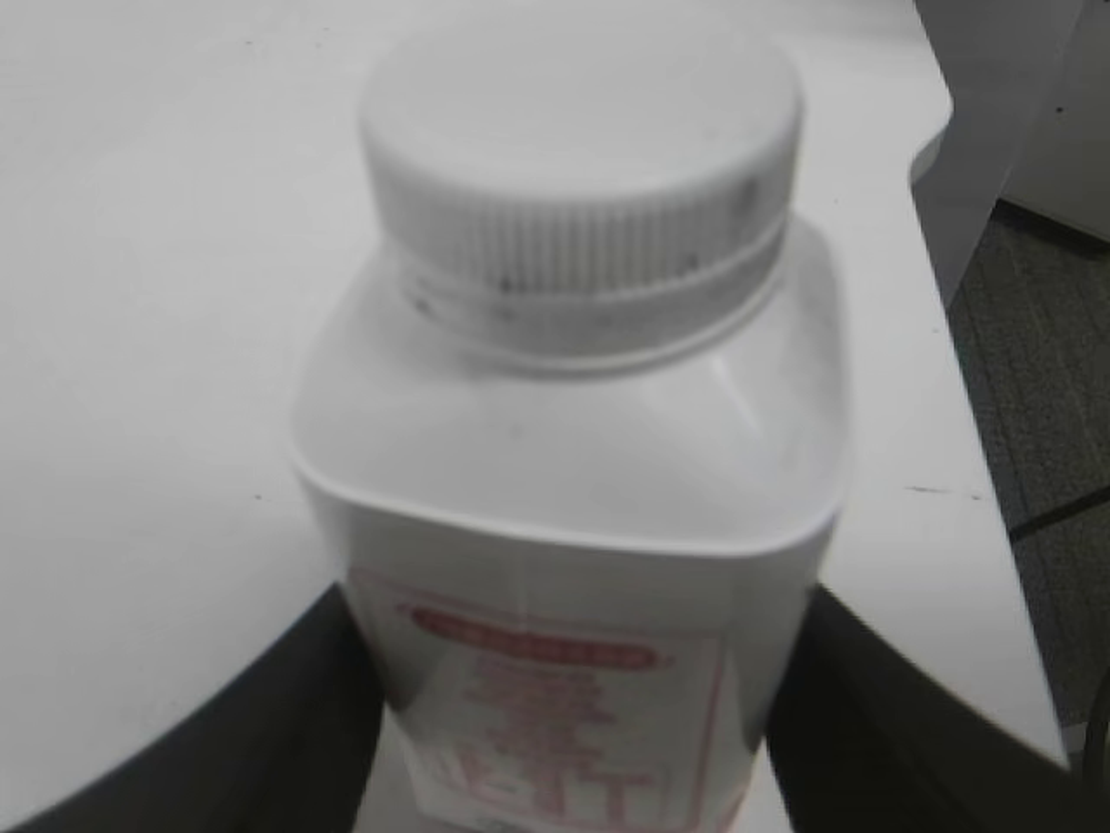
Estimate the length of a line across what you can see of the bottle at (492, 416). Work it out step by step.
Actual size ~ 12.9 cm
Edges: (292, 416), (845, 416)
Apparent size = 845 - 292 = 553 px
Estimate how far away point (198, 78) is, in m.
0.305
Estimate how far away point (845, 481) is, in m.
0.186
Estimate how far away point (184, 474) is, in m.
0.187
